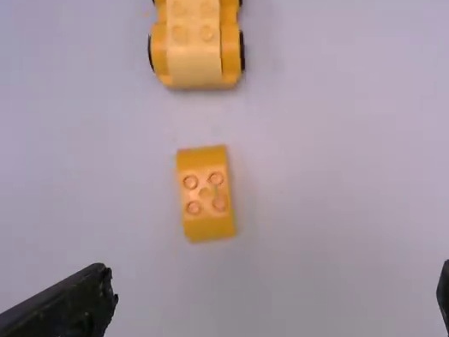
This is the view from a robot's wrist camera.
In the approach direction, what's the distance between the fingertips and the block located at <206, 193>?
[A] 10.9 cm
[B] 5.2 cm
A
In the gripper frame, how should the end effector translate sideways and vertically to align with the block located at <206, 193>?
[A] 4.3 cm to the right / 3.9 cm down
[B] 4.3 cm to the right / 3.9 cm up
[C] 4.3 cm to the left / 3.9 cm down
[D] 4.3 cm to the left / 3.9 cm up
C
